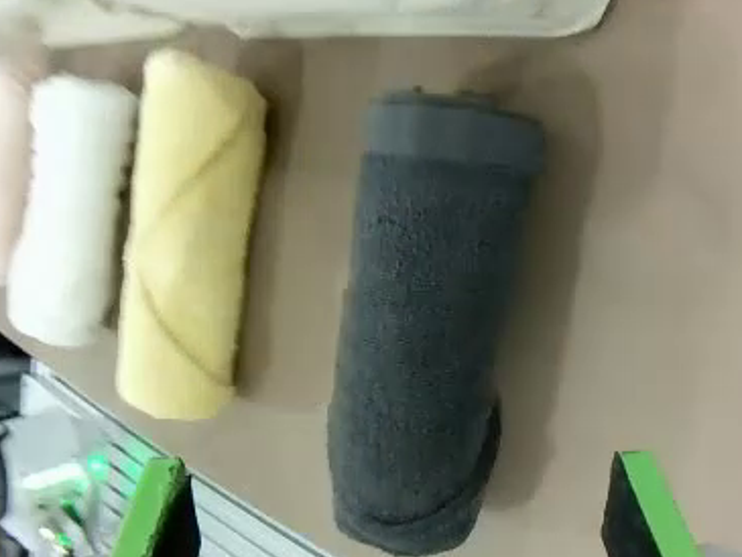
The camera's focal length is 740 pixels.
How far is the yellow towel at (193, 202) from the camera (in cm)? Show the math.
Physical span ≈ 21.2 cm
Edge pixels: (169, 417), (209, 65)
Span in the image = √((209 - 169)² + (417 - 65)²) = 354 px
Distance = focal length · physical span / span in the image = 740 · 21.2 / 354 = 44.3 cm
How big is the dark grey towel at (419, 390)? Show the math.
Physical span ≈ 19.6 cm
Edge pixels: (396, 551), (461, 98)
Span in the image = √((461 - 396)² + (551 - 98)²) = 458 px
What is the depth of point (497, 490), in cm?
36.3
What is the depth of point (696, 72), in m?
0.30
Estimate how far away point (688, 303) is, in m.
0.30
